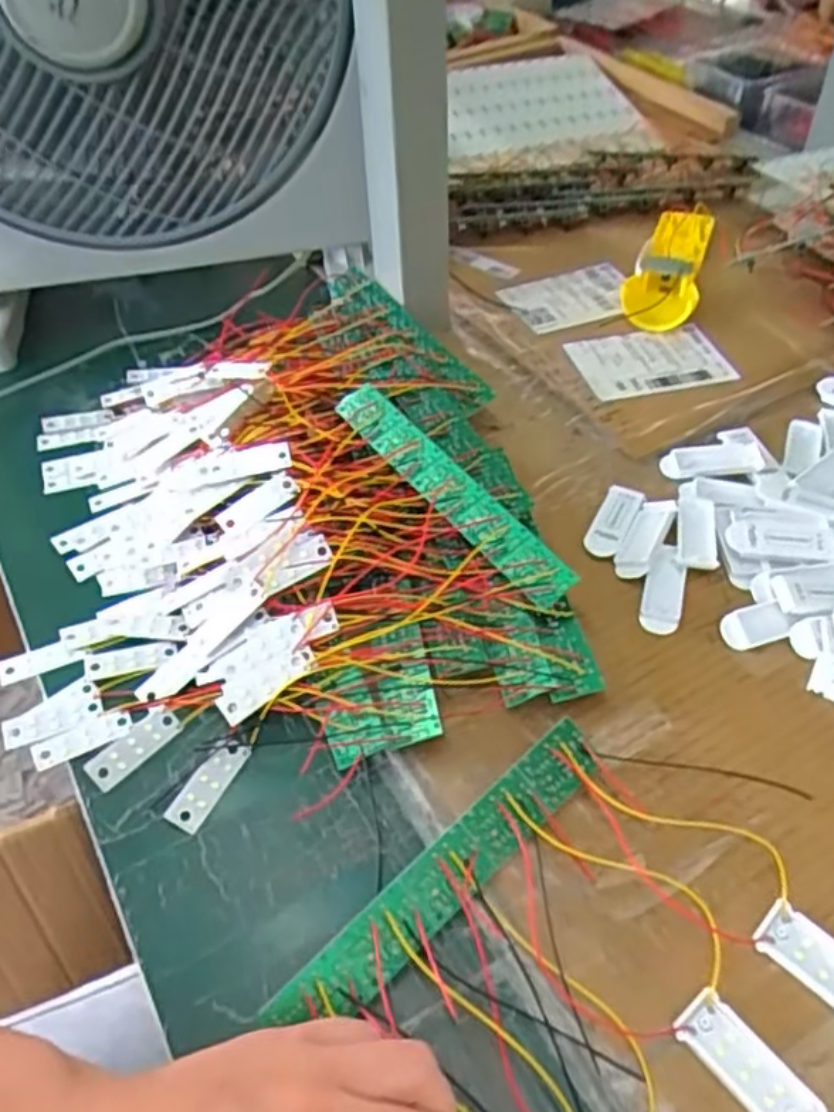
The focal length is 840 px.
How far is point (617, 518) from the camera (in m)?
0.472
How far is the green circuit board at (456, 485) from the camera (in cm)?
45.3
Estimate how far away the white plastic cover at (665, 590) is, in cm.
43.8
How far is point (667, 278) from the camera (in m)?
0.623
